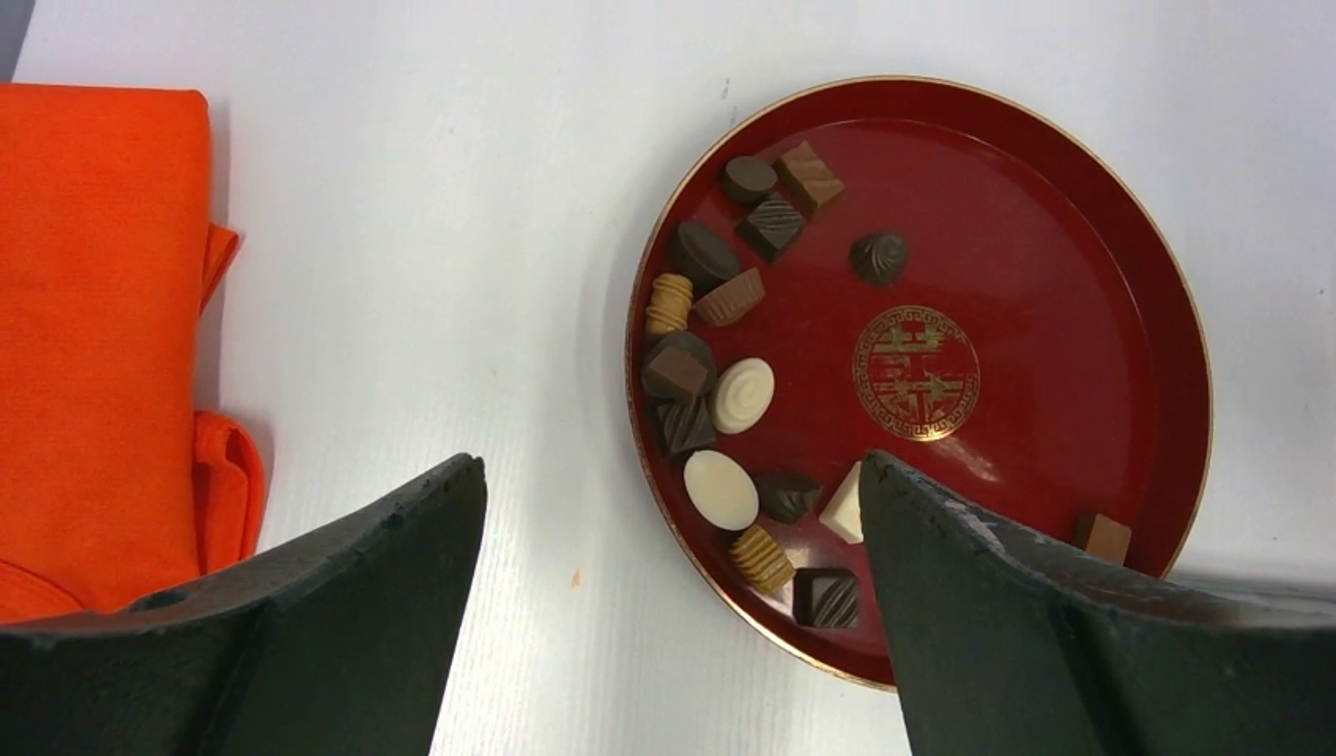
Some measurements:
### Planning a pinch grasp: is the chocolate near (772, 224) narrower than the 4.1 cm finger gap?
Yes.

### Depth reading at the red plate near (1054, 424) in cm? Round it. Tell me briefly.
Close to 36 cm.

